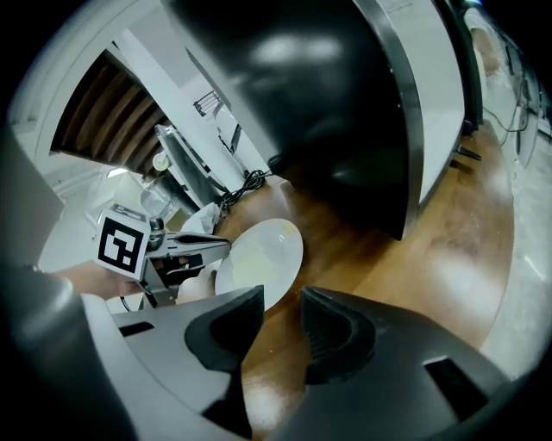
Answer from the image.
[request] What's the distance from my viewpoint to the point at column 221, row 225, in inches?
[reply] 15.4in
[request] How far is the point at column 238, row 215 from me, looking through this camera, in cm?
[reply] 36.6cm
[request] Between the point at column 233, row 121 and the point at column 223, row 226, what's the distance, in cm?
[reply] 127.1cm
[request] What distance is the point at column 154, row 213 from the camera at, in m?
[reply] 1.777m
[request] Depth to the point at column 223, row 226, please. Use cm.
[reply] 37.4cm
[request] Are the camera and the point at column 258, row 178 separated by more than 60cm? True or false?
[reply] false
